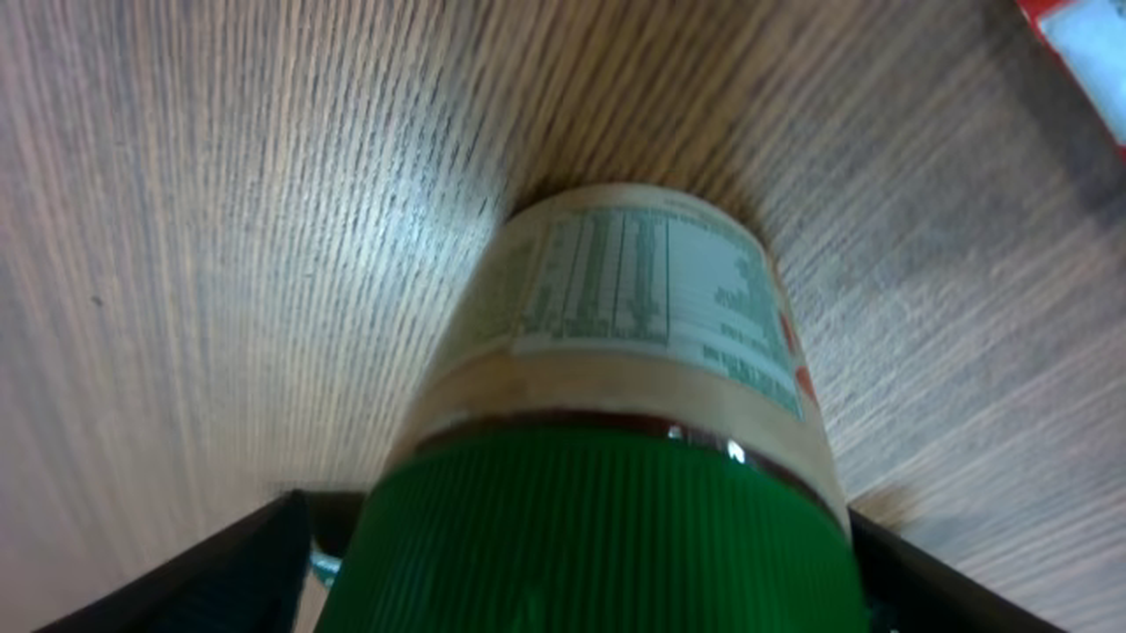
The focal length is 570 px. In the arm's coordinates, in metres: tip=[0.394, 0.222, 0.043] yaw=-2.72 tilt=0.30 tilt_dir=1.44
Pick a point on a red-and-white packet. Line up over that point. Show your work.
Red-and-white packet: pixel (1096, 67)
Where the gripper would land: (594, 320)
Error right in the image ~ 0.071 m
Error up in the image ~ 0.063 m
Image right, in the arm's axes = (cos(yaw), sin(yaw)) = (cos(-2.72), sin(-2.72)) = (-0.912, -0.409)
Image up, in the arm's axes = (-sin(yaw), cos(yaw)) = (0.409, -0.912)
Move = error right * image right + error up * image up = 0.071 * (-0.912, -0.409) + 0.063 * (0.409, -0.912) = (-0.039, -0.086) m
New position = tip + move = (0.394, 0.222) + (-0.039, -0.086) = (0.355, 0.136) m
Distance to move = sqrt((-0.039)**2 + (-0.086)**2) = 0.094 m
Lined up already (within 0.02 m)? 0.094 >= 0.02, so no
